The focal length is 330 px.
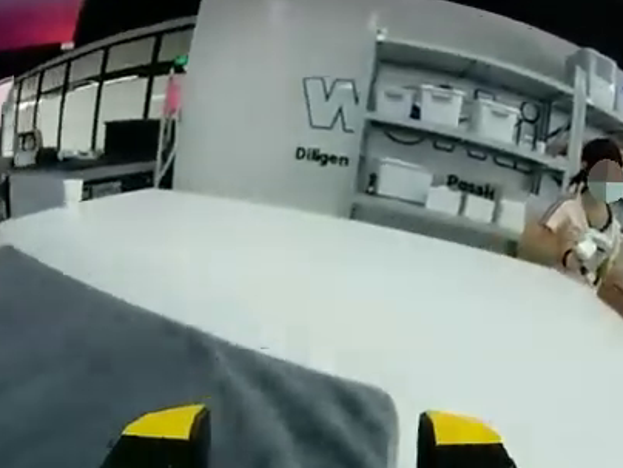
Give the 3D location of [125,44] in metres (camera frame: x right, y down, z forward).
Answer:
(-2.509, -2.701, 3.409)

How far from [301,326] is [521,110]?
2855 millimetres

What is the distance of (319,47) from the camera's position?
2.520 meters

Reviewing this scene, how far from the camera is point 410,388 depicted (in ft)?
0.952

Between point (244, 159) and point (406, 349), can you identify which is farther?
point (244, 159)

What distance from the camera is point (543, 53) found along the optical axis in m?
2.034

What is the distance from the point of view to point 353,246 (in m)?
0.773

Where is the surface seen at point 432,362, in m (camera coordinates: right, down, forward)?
(0.142, 0.146, 0.340)

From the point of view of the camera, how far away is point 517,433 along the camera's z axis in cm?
22.4

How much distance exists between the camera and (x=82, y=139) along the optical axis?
3879mm

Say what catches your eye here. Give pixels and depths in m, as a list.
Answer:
- bench (486, 328): 0.439 m

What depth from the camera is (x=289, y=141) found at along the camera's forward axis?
2.767 m

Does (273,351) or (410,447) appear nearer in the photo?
(410,447)

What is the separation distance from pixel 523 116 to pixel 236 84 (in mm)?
2559

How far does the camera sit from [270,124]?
9.077 feet

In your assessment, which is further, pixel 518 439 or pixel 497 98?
pixel 497 98

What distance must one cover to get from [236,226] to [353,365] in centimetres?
55.7

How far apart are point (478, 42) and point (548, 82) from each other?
2.681 ft
